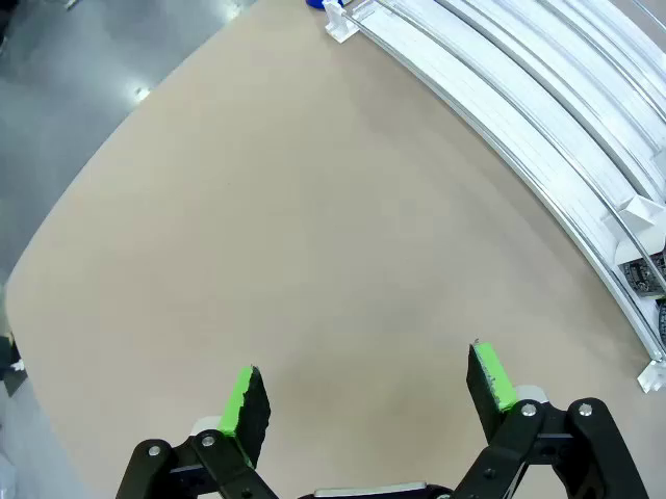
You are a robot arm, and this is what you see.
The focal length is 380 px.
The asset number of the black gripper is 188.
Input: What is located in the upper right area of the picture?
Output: It is a white and silver rack-like structure with metal rails.
Input: Checking: how far is the spot at [6, 248] from my camera right now? A rough figure will do.
Output: 1.55 m
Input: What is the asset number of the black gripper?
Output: The asset number of the black gripper is 188.
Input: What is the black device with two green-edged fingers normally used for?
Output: Gripping and picking up objects.
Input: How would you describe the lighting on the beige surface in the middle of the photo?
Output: The beige surface is brightly and fairly evenly lit, with only soft shading.
